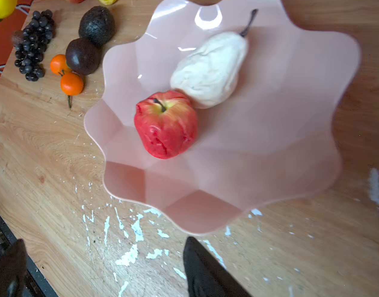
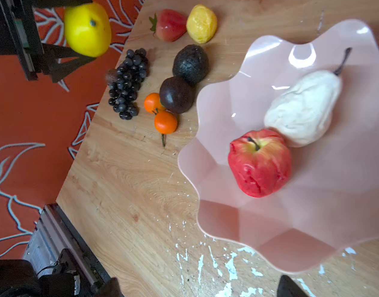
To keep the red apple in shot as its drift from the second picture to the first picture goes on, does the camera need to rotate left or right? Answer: left
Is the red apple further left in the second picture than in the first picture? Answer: no
